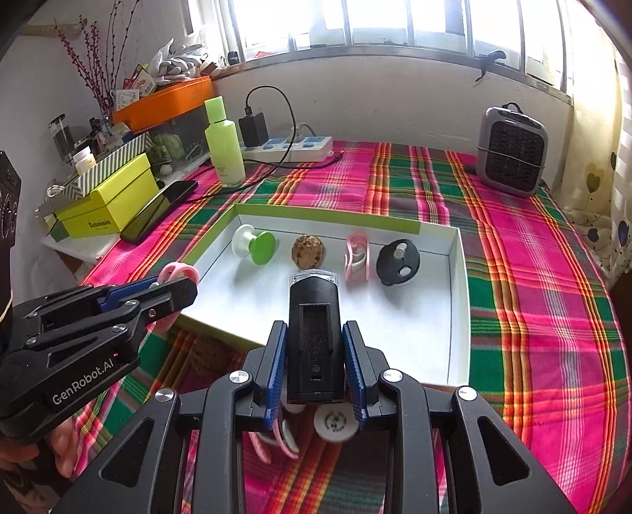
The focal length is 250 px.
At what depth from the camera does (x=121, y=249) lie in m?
0.32

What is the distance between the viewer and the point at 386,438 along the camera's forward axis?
0.12 meters

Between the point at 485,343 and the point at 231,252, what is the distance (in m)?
0.26

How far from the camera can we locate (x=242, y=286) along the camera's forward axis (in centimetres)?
22.9

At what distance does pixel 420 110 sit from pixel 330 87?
21.5 cm

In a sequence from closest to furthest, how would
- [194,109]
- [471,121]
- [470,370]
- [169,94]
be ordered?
1. [470,370]
2. [169,94]
3. [471,121]
4. [194,109]

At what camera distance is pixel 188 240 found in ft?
0.98

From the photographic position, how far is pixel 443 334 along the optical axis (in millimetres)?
169

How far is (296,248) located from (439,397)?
0.17 meters

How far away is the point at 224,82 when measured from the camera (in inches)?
20.70

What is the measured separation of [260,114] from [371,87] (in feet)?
0.86

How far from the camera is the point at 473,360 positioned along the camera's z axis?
150 millimetres

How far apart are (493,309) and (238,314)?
0.23 metres

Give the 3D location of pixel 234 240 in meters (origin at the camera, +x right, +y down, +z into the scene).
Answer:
(-0.079, -0.016, 0.237)

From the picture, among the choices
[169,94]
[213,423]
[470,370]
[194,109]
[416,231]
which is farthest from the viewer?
[194,109]

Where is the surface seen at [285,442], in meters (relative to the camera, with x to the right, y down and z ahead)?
(-0.018, 0.108, 0.116)

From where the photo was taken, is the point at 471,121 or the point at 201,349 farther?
the point at 471,121

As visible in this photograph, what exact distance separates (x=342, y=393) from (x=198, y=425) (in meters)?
0.06

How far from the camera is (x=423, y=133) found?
500 millimetres

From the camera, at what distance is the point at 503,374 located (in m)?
0.13

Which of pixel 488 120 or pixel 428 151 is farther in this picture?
pixel 428 151

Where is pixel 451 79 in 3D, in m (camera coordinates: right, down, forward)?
(0.299, -0.395, 0.387)

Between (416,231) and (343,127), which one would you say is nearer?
(416,231)
